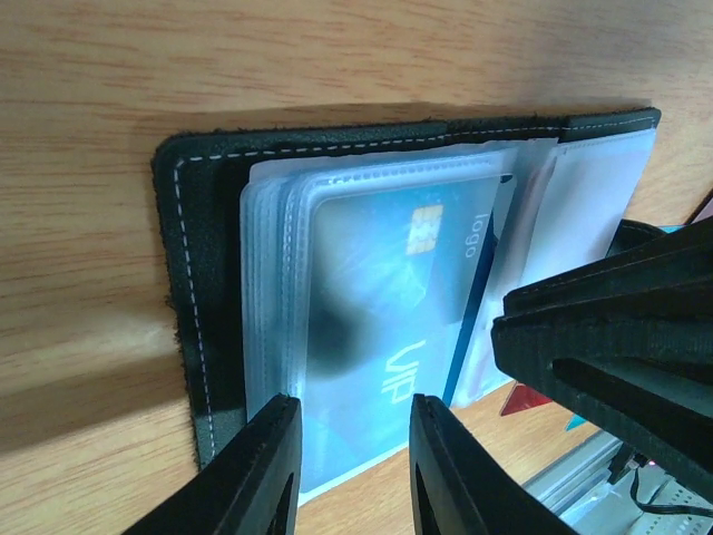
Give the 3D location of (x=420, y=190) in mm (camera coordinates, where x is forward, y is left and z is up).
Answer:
(87, -14, 15)

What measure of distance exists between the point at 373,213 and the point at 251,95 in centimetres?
3.0

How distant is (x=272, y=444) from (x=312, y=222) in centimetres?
3.8

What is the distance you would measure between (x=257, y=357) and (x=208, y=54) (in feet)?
0.182

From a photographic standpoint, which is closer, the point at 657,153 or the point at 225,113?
the point at 225,113

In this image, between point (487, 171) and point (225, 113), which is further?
point (487, 171)

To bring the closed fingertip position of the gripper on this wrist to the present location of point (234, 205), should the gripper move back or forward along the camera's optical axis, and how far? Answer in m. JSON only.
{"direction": "back", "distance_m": 0.021}

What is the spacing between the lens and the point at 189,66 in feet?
0.212

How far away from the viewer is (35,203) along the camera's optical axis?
6.2 cm

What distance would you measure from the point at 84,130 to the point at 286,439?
0.200 ft

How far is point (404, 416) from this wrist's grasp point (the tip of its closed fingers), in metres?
0.038

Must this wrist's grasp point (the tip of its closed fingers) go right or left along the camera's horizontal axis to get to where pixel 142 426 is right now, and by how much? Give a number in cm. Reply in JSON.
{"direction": "left", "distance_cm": 4.5}

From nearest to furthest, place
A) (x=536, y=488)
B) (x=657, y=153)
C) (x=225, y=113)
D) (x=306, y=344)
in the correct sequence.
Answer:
(x=225, y=113) → (x=306, y=344) → (x=657, y=153) → (x=536, y=488)

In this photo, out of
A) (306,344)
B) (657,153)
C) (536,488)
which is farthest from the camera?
(536,488)

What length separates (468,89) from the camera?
0.318 feet

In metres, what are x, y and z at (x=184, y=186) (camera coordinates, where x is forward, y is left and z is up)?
(0.069, 0.027, 0.012)

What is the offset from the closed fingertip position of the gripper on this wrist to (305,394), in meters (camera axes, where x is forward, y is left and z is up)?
(0.003, 0.011, 0.005)

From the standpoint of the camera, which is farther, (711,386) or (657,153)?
(657,153)

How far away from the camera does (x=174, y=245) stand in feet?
0.238

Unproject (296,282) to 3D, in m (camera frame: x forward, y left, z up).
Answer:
(0.081, 0.010, -0.003)

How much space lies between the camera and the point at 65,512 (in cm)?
9.1

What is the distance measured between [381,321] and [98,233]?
0.195 feet

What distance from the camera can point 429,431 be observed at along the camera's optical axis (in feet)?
0.254

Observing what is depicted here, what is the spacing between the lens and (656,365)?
10.9cm

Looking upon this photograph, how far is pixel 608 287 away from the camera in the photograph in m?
0.103

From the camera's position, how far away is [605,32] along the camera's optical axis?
0.373 ft

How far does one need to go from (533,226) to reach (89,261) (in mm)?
104
